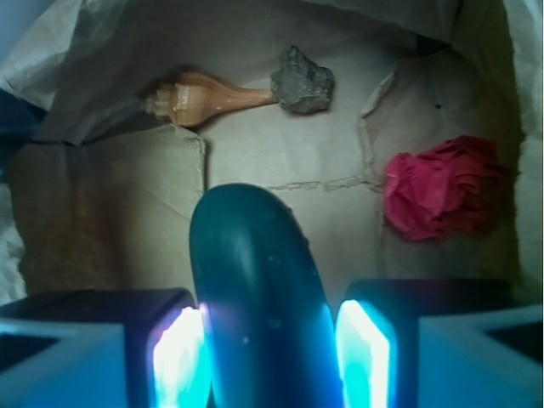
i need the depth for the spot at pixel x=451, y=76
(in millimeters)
Maybe 149 mm.
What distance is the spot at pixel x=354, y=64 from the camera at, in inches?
The spot at pixel x=354, y=64 sits about 6.6 in away.
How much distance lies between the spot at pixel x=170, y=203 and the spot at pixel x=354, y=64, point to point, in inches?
Estimated: 5.8 in.
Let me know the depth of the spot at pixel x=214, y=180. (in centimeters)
18.6 cm from the camera.
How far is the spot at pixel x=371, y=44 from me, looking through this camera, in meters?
0.161 m or so.
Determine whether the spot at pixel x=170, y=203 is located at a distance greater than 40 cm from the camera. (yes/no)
no
